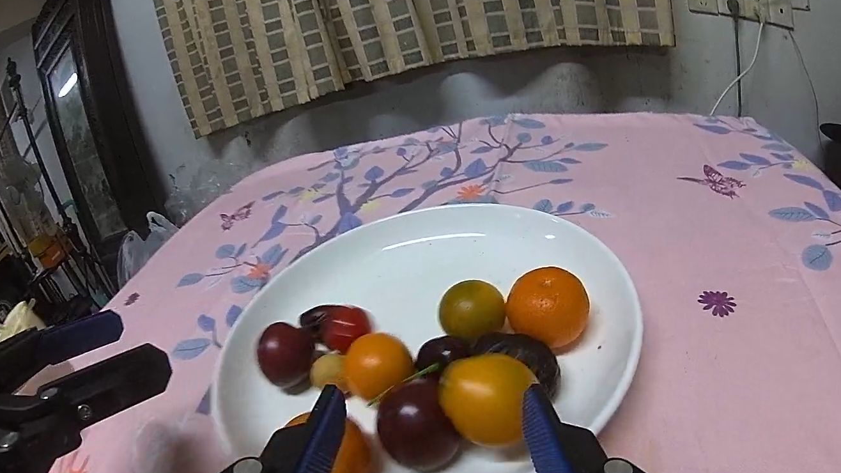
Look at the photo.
narrower than 0.02 metres, the green-yellow tomato at x=471, y=309?
Answer: Nope
The white plate or the yellow-orange tomato at x=484, y=399, farther from camera?
Answer: white plate
camera to the green-yellow tomato at x=471, y=309 distance pls
Report lengths in m.
Answer: 0.208
